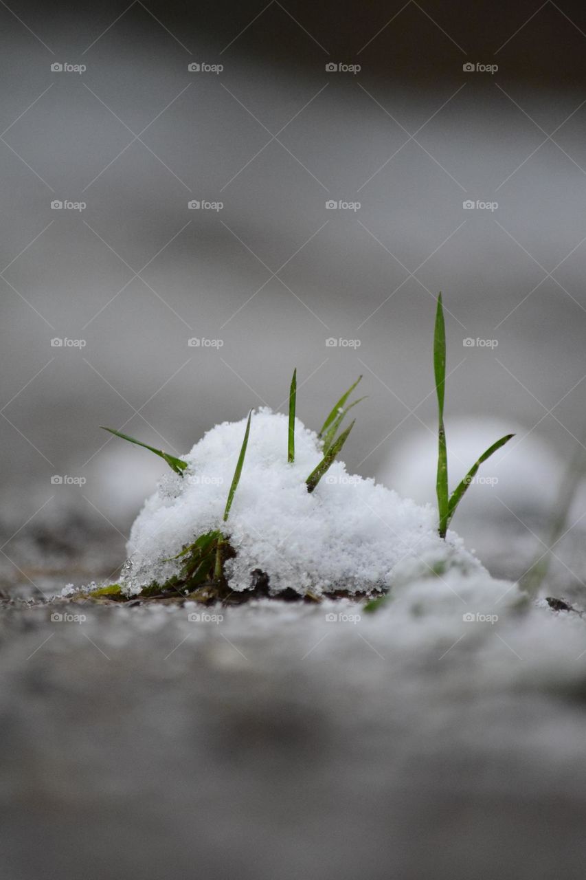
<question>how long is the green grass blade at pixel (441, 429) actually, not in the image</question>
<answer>Approximately 5.7 centimetres.</answer>
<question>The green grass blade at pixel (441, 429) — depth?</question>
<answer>I'd estimate 19.1 centimetres.</answer>
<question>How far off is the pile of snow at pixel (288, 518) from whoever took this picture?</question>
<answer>It's 19.2 centimetres away.</answer>
